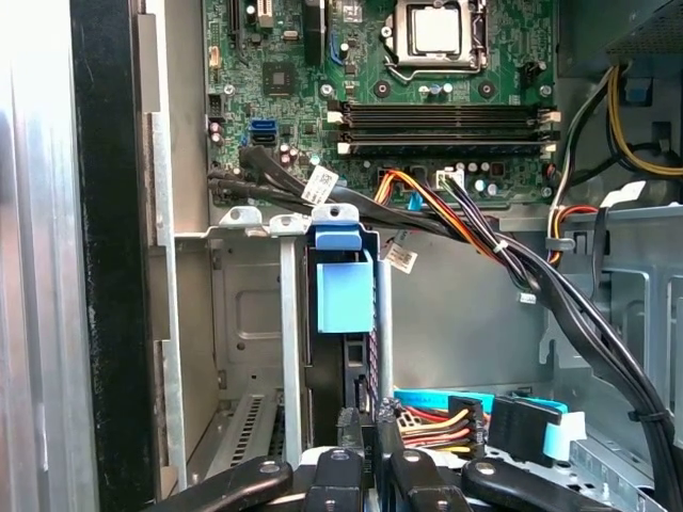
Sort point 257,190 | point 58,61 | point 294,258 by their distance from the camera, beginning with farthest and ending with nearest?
point 58,61 → point 257,190 → point 294,258

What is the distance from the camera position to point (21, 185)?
296 millimetres

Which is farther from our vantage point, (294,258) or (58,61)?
(58,61)

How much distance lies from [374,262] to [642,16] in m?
0.216

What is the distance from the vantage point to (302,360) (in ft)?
0.539

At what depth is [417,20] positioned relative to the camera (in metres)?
0.289

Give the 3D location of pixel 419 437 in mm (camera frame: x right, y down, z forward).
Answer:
(30, 68, 161)

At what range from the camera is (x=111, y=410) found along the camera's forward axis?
136 millimetres

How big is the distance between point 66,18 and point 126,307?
0.092 metres

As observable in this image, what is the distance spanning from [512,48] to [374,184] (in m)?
0.140

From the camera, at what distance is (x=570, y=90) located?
1.029ft

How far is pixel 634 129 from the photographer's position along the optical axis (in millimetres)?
319

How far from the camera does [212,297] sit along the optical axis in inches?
12.02

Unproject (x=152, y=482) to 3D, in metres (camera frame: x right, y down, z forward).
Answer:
(-0.063, 0.074, 0.138)

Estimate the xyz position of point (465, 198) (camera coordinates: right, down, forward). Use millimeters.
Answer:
(76, -38, 258)

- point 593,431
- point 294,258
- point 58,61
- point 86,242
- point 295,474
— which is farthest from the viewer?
point 58,61

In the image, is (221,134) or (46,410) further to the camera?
(46,410)

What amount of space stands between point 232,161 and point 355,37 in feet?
0.398

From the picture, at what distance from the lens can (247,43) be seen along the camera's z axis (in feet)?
0.936

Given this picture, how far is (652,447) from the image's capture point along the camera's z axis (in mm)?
195

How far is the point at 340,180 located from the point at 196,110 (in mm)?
103

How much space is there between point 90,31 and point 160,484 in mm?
150

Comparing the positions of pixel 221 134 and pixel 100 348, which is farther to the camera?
pixel 221 134
